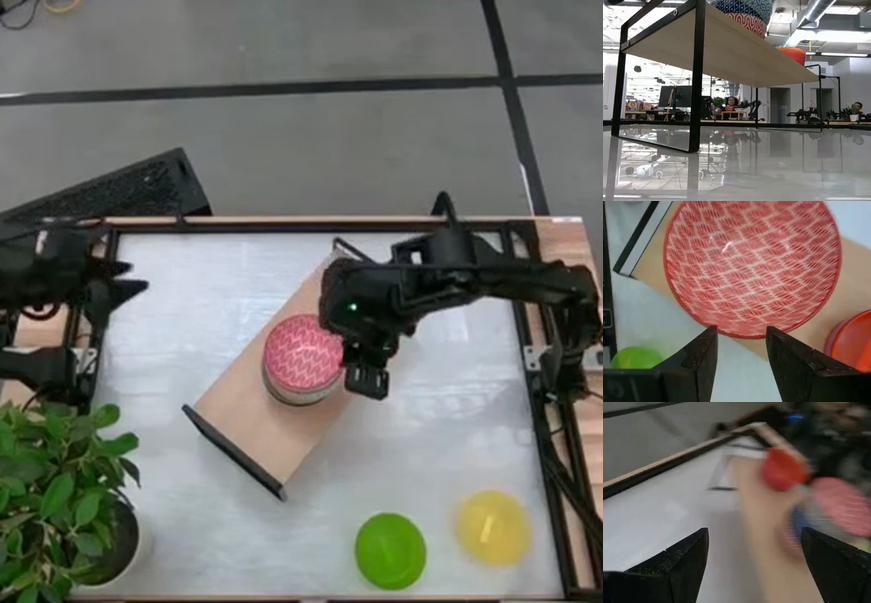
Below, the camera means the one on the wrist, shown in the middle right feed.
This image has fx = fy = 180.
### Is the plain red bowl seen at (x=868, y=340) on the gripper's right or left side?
right

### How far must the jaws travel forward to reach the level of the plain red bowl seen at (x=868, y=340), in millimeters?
roughly 93mm

